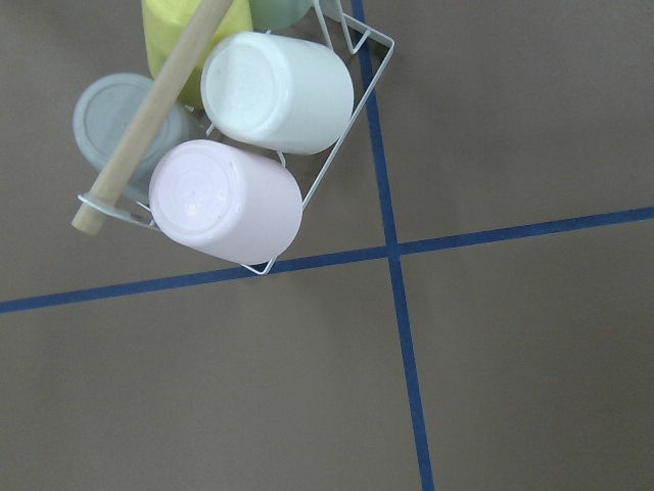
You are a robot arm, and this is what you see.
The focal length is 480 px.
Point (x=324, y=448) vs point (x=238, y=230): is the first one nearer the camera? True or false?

false

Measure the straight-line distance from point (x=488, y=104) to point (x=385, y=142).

The distance is about 9.4 cm.

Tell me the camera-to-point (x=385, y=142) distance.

It's roughly 41.3 cm from the lens.

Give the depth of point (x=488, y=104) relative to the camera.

40.9 cm or so.

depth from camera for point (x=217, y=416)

40.7 cm.

